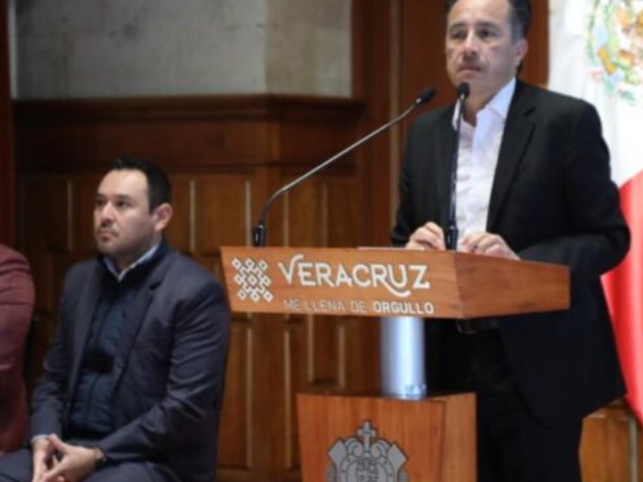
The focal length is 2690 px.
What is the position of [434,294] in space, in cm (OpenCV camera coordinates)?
(19, 9, 453)

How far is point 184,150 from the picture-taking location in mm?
9936

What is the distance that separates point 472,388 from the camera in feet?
17.3

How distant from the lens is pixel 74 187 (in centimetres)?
1036

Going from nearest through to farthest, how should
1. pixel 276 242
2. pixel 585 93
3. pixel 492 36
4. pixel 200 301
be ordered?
1. pixel 492 36
2. pixel 200 301
3. pixel 585 93
4. pixel 276 242

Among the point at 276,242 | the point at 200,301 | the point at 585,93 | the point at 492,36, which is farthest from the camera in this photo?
the point at 276,242

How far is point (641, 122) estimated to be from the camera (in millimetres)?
8088

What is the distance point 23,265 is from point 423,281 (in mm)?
3232

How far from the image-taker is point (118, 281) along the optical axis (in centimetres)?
710

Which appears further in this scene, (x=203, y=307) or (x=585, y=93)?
(x=585, y=93)

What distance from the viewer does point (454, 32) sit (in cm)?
537

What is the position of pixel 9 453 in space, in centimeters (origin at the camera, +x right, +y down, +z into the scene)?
(-84, 58, 729)

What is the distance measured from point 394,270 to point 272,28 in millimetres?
5158

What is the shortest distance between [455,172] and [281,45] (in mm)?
4541

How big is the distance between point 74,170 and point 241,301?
5.57m

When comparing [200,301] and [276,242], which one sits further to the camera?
[276,242]

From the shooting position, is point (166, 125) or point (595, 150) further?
point (166, 125)

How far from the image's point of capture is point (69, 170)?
10410mm

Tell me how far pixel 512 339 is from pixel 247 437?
15.2ft

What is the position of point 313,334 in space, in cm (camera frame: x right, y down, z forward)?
(-3, 34, 987)

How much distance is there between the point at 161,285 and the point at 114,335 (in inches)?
7.3

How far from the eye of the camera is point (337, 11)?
10.1 metres

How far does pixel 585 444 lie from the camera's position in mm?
8631
